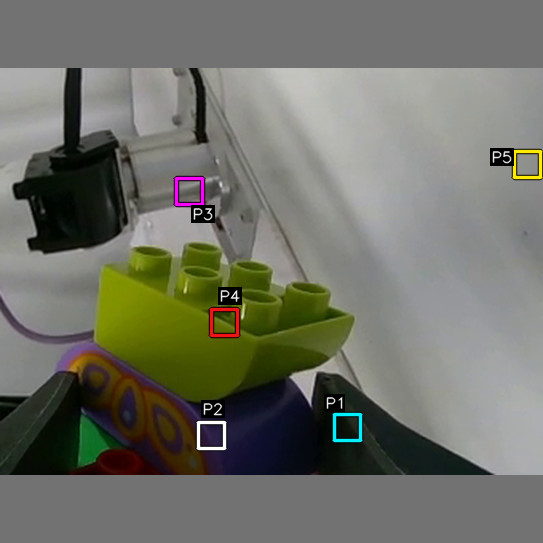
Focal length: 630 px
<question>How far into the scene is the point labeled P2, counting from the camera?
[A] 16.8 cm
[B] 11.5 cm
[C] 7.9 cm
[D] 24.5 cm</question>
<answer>B</answer>
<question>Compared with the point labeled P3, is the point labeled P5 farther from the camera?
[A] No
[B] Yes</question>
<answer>A</answer>
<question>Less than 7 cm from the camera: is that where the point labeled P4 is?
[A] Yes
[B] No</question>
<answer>B</answer>
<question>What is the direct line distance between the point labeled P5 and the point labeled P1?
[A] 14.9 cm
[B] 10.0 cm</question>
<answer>A</answer>
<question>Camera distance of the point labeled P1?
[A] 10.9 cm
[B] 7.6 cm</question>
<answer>A</answer>
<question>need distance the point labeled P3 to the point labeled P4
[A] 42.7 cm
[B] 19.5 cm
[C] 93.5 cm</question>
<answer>A</answer>
